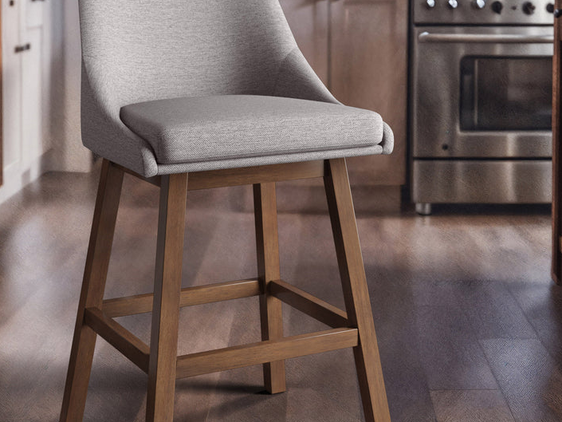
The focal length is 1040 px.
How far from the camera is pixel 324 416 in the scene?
194cm

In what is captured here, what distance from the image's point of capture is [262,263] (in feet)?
6.54

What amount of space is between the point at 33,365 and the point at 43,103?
241cm

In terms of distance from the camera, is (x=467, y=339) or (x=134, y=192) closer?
(x=467, y=339)

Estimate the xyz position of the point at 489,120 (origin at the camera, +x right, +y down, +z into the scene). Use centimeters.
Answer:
(76, -33, 378)

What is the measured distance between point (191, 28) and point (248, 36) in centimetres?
11

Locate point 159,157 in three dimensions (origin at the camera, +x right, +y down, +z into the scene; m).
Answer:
(-0.18, -0.08, 1.51)

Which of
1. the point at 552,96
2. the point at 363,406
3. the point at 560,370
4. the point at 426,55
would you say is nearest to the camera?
the point at 363,406

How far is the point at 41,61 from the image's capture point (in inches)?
171

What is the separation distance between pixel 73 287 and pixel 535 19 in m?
1.94

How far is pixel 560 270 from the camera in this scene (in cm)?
281

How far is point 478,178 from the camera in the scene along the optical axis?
3791 millimetres

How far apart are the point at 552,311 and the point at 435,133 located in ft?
4.36

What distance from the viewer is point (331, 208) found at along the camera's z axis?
172cm

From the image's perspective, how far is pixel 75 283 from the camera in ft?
9.19

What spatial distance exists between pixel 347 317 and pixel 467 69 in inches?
87.6

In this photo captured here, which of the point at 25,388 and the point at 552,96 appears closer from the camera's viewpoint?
the point at 25,388

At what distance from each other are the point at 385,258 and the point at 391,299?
0.45 m

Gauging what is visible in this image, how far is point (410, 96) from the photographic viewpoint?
3883 millimetres

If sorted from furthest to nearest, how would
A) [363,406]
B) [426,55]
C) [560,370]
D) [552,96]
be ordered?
[426,55] → [552,96] → [560,370] → [363,406]

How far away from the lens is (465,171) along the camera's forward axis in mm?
3794

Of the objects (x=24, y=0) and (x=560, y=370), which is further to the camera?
(x=24, y=0)

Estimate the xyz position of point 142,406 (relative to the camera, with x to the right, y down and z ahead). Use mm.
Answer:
(-260, 364, 1990)
